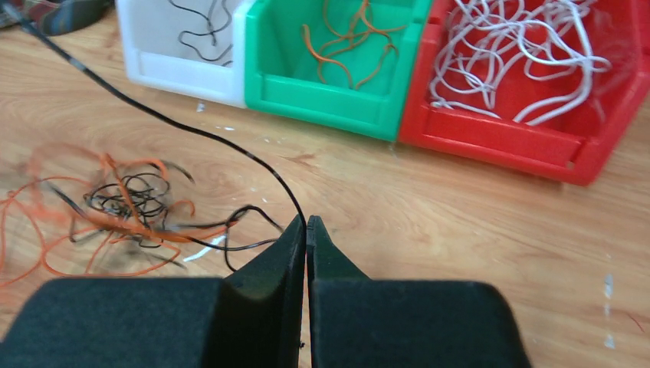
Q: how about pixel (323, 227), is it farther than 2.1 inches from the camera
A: yes
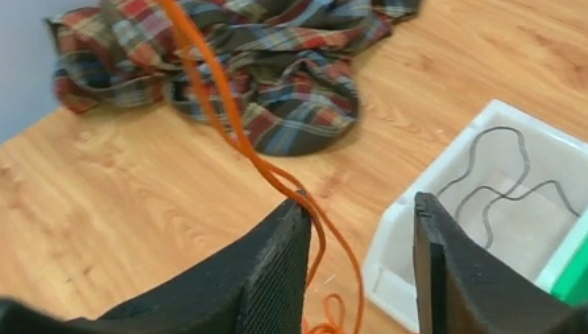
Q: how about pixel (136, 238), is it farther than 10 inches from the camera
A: yes
